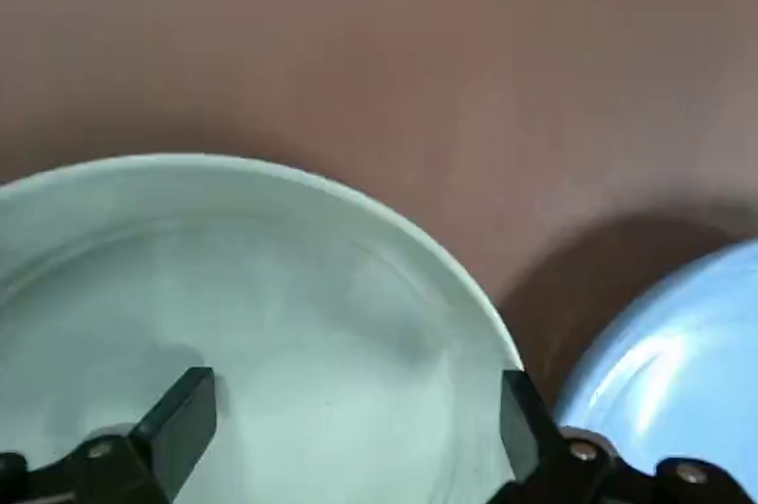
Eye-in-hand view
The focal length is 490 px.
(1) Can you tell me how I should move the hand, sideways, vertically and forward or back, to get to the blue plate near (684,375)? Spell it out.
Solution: twelve centimetres right, one centimetre down, two centimetres forward
